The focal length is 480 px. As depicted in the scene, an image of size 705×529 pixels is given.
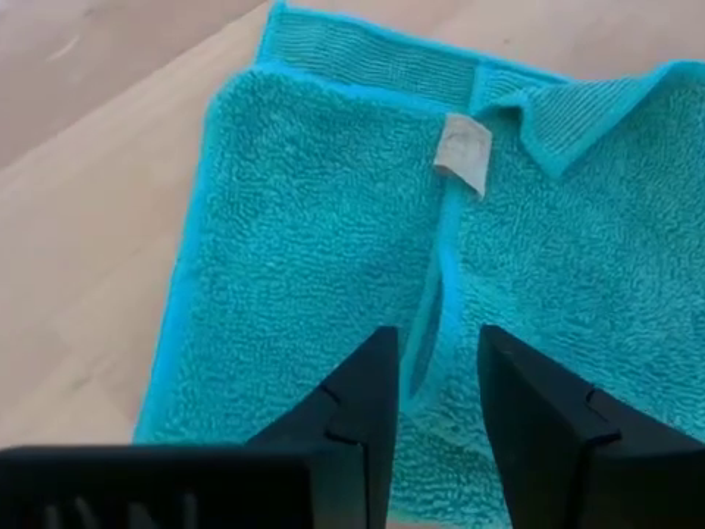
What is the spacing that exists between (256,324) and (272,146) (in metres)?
0.057

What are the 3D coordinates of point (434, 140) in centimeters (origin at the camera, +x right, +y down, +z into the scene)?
(2.8, -4.2, 16.0)

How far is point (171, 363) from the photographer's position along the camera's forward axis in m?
0.137

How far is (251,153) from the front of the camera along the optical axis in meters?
0.155

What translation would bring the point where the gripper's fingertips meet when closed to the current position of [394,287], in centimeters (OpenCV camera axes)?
(-0.6, -1.3, 3.8)

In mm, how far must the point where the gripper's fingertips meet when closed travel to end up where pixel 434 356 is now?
25

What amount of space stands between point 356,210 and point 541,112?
7.3 centimetres

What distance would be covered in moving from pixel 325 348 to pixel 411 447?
37 millimetres

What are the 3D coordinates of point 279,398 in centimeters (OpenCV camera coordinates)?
(-2.0, 3.8, 13.7)

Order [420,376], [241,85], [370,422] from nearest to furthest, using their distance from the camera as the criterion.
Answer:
[370,422] < [420,376] < [241,85]

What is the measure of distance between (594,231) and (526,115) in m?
0.046

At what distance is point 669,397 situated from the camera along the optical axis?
0.141 meters

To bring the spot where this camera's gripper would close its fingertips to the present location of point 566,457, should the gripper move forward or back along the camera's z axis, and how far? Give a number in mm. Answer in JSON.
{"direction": "back", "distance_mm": 49}

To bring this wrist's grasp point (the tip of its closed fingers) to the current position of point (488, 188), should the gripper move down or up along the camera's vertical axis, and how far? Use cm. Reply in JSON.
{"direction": "up", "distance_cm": 4.6}

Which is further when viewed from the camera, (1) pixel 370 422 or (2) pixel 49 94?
(2) pixel 49 94

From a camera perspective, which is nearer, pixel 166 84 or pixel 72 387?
pixel 72 387

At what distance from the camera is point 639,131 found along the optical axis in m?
0.164

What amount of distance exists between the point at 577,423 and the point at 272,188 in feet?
0.385

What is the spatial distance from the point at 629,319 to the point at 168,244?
0.485 ft

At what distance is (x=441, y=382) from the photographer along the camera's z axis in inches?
5.18

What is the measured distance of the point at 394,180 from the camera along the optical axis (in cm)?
15.6

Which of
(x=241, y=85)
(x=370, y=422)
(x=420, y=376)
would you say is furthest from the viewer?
(x=241, y=85)

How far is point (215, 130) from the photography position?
0.155 m

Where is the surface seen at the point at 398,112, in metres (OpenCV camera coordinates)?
(0.016, -0.052, 0.161)

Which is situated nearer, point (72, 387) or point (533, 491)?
point (533, 491)

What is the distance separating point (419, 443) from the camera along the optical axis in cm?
13.3

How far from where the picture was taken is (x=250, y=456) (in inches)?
1.38
